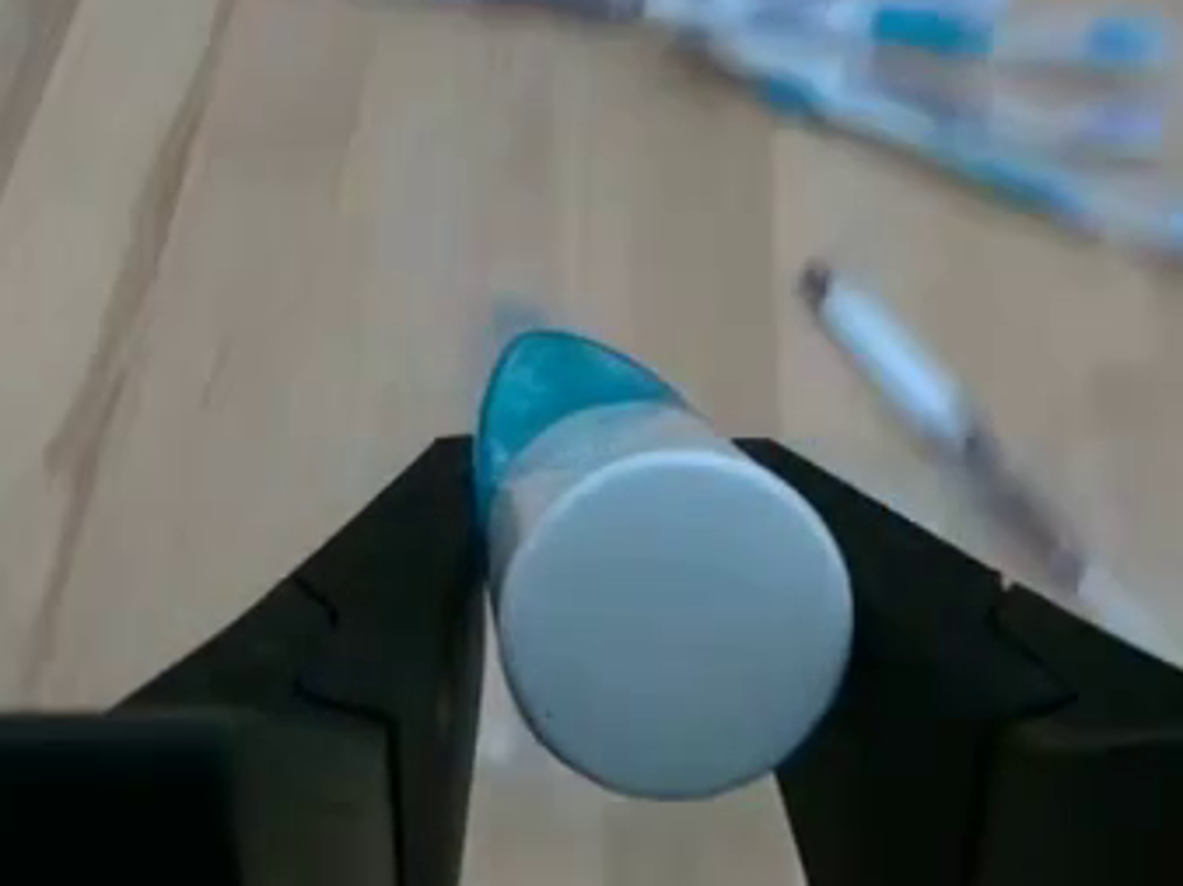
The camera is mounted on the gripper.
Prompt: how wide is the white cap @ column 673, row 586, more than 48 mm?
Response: no

